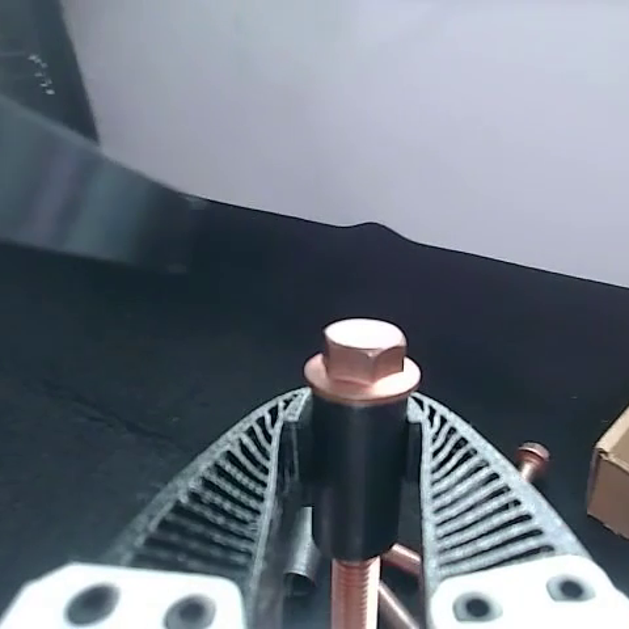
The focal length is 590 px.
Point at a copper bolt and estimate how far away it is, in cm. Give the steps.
Position in the image: (532, 457)
Endpoints: (519, 447), (544, 472)
Span in pixels = sqrt((544 - 519)^2 + (472 - 447)^2) = 35 px
True span ≈ 1.7 cm
Distance = focal length * true span / span in pixels = 590 * 1.7 / 35 = 28.7 cm
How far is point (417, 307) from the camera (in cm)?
45.9
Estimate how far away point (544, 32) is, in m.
0.424
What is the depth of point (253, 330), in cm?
43.1
